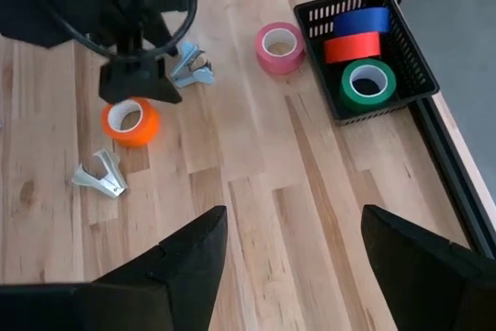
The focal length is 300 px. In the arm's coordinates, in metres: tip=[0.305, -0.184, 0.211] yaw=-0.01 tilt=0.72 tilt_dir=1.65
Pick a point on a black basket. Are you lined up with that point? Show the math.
Black basket: at (417, 85)
Spot straight below the gripper: (295, 255)
Gap right in the image ≈ 0.139 m
Gap up in the image ≈ 0.175 m
Image right, in the arm's axes = (cos(yaw), sin(yaw)) = (cos(-0.01), sin(-0.01)) = (1.000, -0.010)
Image up, in the arm's axes = (-sin(yaw), cos(yaw)) = (0.010, 1.000)
Move = gap right × image right + gap up × image up = 0.139 × (1.000, -0.010) + 0.175 × (0.010, 1.000) = (0.141, 0.174) m
Goal = tip + move = (0.305, -0.184) + (0.141, 0.174) = (0.446, -0.010) m
Distance to move = √(0.141² + 0.174²) = 0.224 m
Lined up (within 0.02 m)? 0.224 ≥ 0.02, so no
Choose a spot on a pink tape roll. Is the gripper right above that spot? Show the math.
Pink tape roll: at (278, 32)
Spot straight below the gripper: (295, 255)
Gap right in the image ≈ -0.014 m
Gap up in the image ≈ 0.270 m
Image right, in the arm's axes = (cos(yaw), sin(yaw)) = (cos(-0.01), sin(-0.01)) = (1.000, -0.010)
Image up, in the arm's axes = (-sin(yaw), cos(yaw)) = (0.010, 1.000)
Move = gap right × image right + gap up × image up = -0.014 × (1.000, -0.010) + 0.270 × (0.010, 1.000) = (-0.011, 0.270) m
Goal = tip + move = (0.305, -0.184) + (-0.011, 0.270) = (0.294, 0.086) m
Distance to move = √((-0.011)² + 0.270²) = 0.270 m
Lined up (within 0.02 m)? 0.270 ≥ 0.02, so no
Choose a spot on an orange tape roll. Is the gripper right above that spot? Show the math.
Orange tape roll: at (135, 136)
Spot straight below the gripper: (295, 255)
Gap right in the image ≈ -0.183 m
Gap up in the image ≈ 0.131 m
Image right, in the arm's axes = (cos(yaw), sin(yaw)) = (cos(-0.01), sin(-0.01)) = (1.000, -0.010)
Image up, in the arm's axes = (-sin(yaw), cos(yaw)) = (0.010, 1.000)
Move = gap right × image right + gap up × image up = -0.183 × (1.000, -0.010) + 0.131 × (0.010, 1.000) = (-0.182, 0.133) m
Goal = tip + move = (0.305, -0.184) + (-0.182, 0.133) = (0.123, -0.051) m
Distance to move = √((-0.182)² + 0.133²) = 0.225 m
Lined up (within 0.02 m)? 0.225 ≥ 0.02, so no
